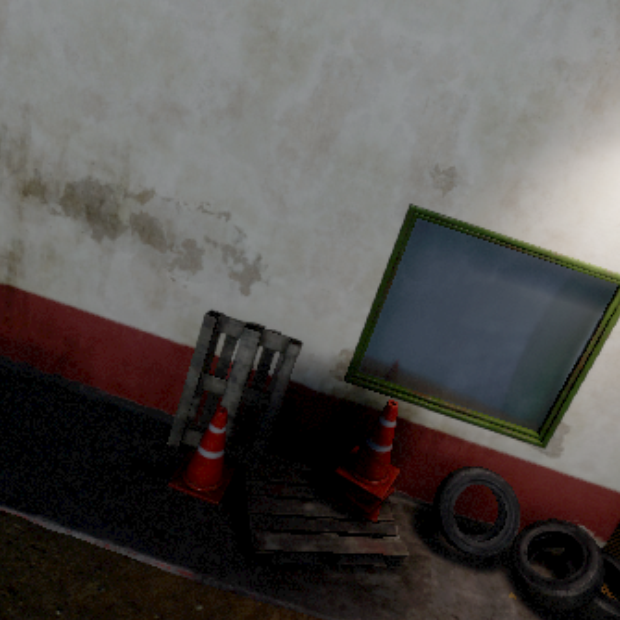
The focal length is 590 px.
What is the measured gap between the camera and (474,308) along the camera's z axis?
180 inches

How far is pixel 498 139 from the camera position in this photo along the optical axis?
3.95m

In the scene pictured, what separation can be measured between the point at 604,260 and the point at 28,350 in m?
4.79

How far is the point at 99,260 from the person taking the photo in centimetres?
483

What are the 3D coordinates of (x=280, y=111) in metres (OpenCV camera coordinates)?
(-0.21, -1.41, 4.10)

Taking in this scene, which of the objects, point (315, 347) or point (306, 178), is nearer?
point (306, 178)

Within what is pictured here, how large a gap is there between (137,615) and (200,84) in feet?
11.5

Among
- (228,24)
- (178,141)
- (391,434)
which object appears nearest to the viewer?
(228,24)

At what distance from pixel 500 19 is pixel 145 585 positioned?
14.2 ft

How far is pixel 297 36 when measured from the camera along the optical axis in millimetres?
3868

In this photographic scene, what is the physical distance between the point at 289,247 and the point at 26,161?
2.14m

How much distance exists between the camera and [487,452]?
504 centimetres

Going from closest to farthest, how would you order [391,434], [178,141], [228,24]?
[228,24] < [178,141] < [391,434]

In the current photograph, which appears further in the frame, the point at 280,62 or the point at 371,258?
the point at 371,258

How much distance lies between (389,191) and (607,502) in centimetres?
325

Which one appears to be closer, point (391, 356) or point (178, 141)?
point (178, 141)

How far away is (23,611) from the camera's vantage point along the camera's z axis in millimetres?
3666

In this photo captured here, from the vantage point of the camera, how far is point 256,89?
4.06 m

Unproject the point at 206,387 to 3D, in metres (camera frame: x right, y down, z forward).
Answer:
(-0.86, 0.63, 5.01)

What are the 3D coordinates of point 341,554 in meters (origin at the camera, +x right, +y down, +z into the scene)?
(0.24, 1.77, 4.48)

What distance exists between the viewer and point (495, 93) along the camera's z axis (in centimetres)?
383

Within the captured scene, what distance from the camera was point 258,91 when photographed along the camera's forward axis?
4.06m

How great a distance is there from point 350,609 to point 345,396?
155 cm
